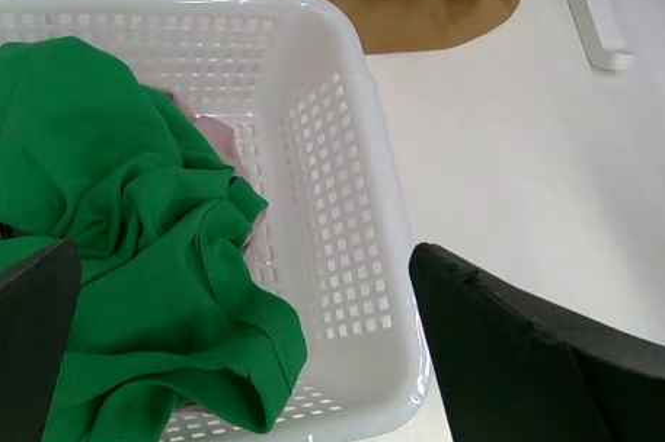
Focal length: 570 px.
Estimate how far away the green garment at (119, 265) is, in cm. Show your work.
Real span ≈ 21.6 cm
Edge pixels: (14, 43), (184, 402)
Span in the image = √((184 - 14)² + (402 - 43)²) = 397 px
Distance from the camera = focal length × real span / span in the image = 570 × 21.6 / 397 = 31.0 cm
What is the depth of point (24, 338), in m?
0.112
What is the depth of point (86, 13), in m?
0.331
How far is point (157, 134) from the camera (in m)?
0.303
